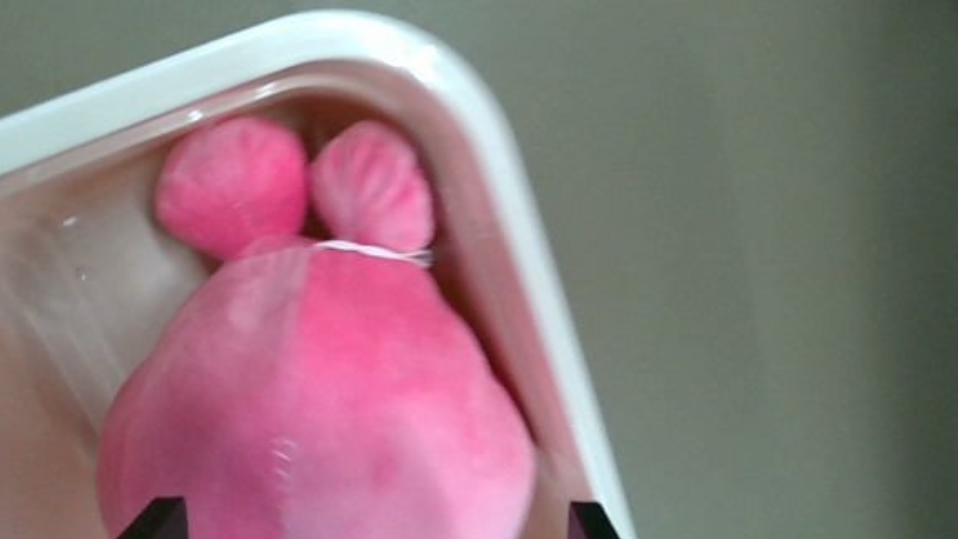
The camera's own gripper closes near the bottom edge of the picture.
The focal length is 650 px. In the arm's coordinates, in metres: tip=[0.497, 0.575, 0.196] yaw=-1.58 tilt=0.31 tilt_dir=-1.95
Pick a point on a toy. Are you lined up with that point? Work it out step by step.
Toy: at (332, 426)
Going straight down, the gripper lands at: (352, 439)
Error right in the image ~ -0.005 m
Error up in the image ~ 0.005 m
Image right, in the arm's axes = (cos(yaw), sin(yaw)) = (cos(-1.58), sin(-1.58)) = (-0.009, -1.000)
Image up, in the arm's axes = (-sin(yaw), cos(yaw)) = (1.000, -0.009)
Move = error right * image right + error up * image up = -0.005 * (-0.009, -1.000) + 0.005 * (1.000, -0.009) = (0.005, 0.005) m
Target = tip + move = (0.497, 0.575) + (0.005, 0.005) = (0.502, 0.580) m
Length of the move = sqrt(0.005**2 + 0.005**2) = 0.007 m
Lined up (within 0.02 m)? 0.007 < 0.02, so yes
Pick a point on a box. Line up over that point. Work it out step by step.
Box: at (35, 276)
Going straight down, the gripper lands at: (352, 439)
Error right in the image ~ -0.121 m
Error up in the image ~ 0.033 m
Image right, in the arm's axes = (cos(yaw), sin(yaw)) = (cos(-1.58), sin(-1.58)) = (-0.009, -1.000)
Image up, in the arm's axes = (-sin(yaw), cos(yaw)) = (1.000, -0.009)
Move = error right * image right + error up * image up = -0.121 * (-0.009, -1.000) + 0.033 * (1.000, -0.009) = (0.034, 0.121) m
Target = tip + move = (0.497, 0.575) + (0.034, 0.121) = (0.531, 0.696) m
Length of the move = sqrt(0.034**2 + 0.121**2) = 0.126 m
Lined up already (within 0.02 m)? 0.126 >= 0.02, so no
